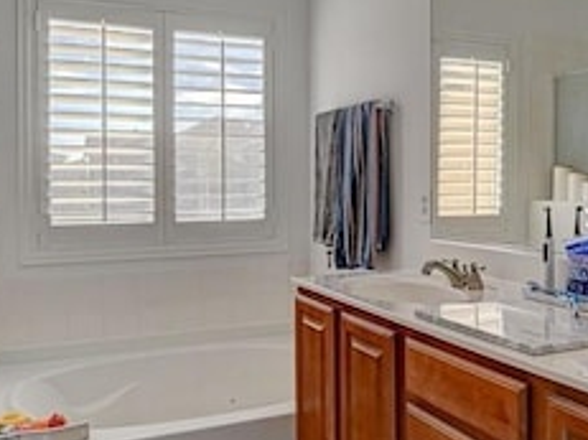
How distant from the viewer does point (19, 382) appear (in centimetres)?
279

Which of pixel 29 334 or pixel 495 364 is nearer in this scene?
pixel 495 364

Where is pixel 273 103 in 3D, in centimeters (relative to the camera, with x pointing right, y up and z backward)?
(-10, 63, -348)

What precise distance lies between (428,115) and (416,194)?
1.08ft

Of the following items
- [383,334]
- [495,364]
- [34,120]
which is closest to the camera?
[495,364]

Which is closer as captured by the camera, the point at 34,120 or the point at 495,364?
the point at 495,364

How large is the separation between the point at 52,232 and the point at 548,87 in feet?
7.44

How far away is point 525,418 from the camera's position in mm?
1255

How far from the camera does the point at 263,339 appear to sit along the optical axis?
11.2 feet

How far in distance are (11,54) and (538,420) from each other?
270cm

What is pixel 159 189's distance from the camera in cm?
330

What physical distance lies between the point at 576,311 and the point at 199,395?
6.81 ft

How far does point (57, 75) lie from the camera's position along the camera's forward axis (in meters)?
3.08

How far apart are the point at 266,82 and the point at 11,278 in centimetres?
154

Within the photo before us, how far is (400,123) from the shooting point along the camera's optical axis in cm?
266

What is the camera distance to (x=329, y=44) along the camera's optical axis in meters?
3.27

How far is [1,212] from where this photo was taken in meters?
3.04

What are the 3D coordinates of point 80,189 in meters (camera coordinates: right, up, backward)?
(-0.99, 0.15, -3.16)

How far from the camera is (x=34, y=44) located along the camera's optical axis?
9.94 feet

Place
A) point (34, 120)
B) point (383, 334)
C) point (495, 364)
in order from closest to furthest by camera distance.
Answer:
1. point (495, 364)
2. point (383, 334)
3. point (34, 120)

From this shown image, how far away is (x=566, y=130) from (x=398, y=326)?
780mm

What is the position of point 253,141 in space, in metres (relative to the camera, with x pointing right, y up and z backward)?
(-0.20, 0.42, -3.46)
